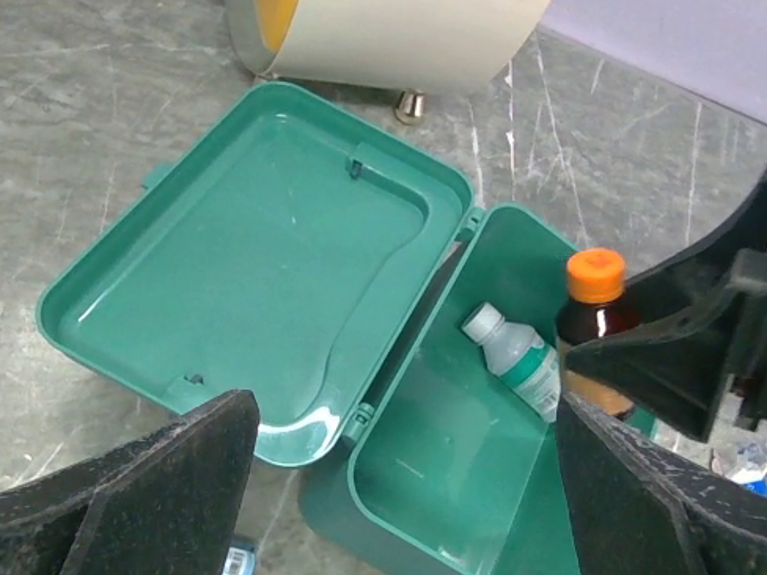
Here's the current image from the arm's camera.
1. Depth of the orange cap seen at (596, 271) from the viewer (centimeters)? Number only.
30.7
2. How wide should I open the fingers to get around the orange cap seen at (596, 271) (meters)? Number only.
0.028
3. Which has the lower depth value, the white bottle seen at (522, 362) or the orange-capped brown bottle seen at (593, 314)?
orange-capped brown bottle
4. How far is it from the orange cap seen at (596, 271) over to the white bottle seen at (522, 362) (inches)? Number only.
5.9
